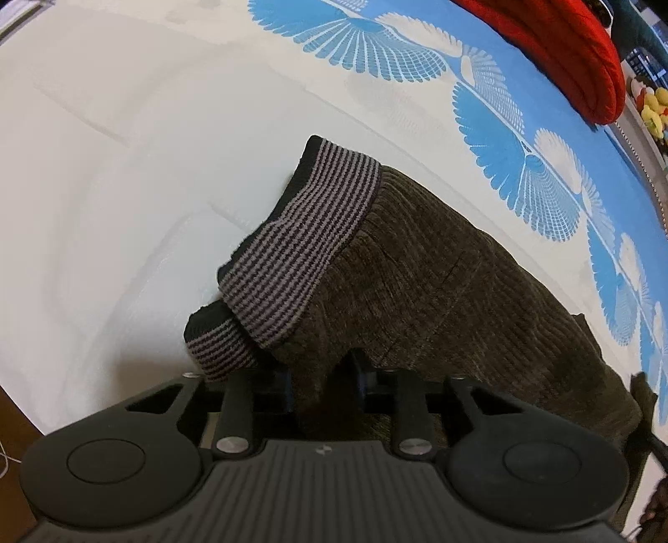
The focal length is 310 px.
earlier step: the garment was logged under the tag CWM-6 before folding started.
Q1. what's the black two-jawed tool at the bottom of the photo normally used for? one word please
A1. gripping

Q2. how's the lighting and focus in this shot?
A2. evenly lit and mostly sharp

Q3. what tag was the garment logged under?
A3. it was logged under the tag CWM-6.

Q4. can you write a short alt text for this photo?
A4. a black gripper reaches over a dark brown ribbed garment with striped trim, lying on a white and blue patterned cloth.

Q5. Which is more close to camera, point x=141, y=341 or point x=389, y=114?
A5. Measured from the camera, the closer of point x=141, y=341 and point x=389, y=114 is point x=141, y=341.

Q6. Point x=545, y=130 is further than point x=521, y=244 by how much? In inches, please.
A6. The camera's distance to point x=545, y=130 is greater than its distance to point x=521, y=244 by 4.3 inches.

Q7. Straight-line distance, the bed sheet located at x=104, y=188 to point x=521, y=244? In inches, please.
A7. distance from the bed sheet located at x=104, y=188 to point x=521, y=244 is roughly 14.9 inches

